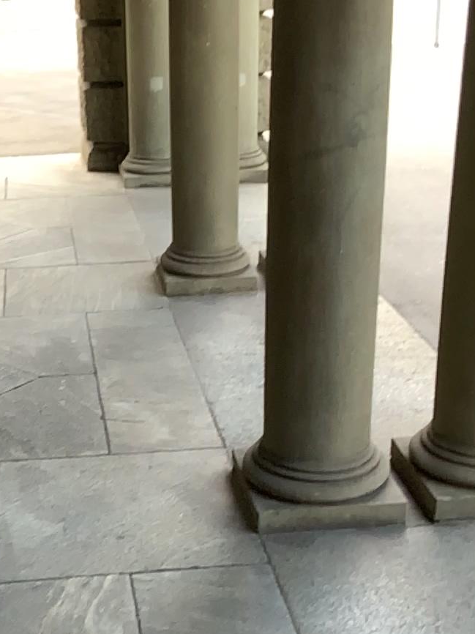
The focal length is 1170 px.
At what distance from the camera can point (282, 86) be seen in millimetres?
4046

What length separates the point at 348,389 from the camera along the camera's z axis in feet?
14.5

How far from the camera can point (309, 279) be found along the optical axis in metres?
4.20

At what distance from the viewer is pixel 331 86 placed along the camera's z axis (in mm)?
3972

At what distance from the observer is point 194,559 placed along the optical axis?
4.22 metres

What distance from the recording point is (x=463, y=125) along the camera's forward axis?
165 inches

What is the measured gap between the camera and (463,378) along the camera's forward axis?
4468 millimetres

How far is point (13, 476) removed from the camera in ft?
15.8

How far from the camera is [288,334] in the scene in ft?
14.1

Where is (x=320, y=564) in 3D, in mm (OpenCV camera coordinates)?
(301, 893, 4199)
